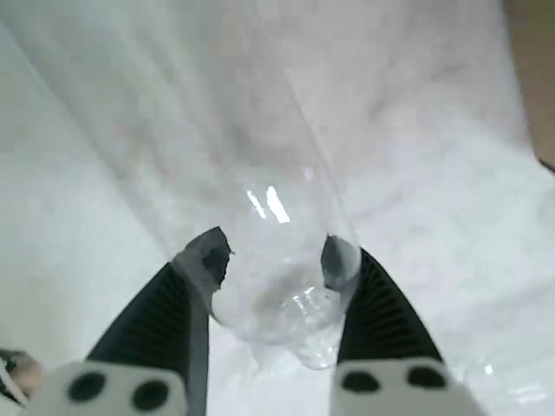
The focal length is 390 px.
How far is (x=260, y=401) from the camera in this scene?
195 millimetres

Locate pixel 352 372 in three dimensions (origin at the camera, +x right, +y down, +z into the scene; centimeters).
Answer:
(1.4, 3.3, 7.9)

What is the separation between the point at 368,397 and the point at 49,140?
0.132 m

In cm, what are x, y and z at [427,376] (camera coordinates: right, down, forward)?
(2.8, 3.3, 7.8)

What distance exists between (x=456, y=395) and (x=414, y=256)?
0.259 feet

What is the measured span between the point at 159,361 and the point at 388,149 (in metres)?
0.093

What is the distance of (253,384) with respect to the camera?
0.189 meters

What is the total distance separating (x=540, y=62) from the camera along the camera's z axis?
4.48 inches

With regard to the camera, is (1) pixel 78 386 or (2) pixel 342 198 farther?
(2) pixel 342 198

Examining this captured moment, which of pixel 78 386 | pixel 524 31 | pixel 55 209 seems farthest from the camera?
pixel 55 209

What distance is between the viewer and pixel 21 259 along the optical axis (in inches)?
6.31

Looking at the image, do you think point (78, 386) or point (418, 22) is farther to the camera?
point (418, 22)

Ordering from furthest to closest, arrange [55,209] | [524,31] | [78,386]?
[55,209] → [524,31] → [78,386]

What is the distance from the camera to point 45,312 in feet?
0.571

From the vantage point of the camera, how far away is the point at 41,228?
153mm

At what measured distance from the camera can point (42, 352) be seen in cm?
18.7

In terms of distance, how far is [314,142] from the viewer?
135 mm

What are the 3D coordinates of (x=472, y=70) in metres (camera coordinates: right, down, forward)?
(0.057, -0.041, 0.118)

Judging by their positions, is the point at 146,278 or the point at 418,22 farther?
the point at 146,278

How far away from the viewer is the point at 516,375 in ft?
0.580

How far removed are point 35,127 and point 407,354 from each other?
137 mm

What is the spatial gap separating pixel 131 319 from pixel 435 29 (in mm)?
113

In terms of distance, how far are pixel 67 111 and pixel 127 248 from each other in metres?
0.055
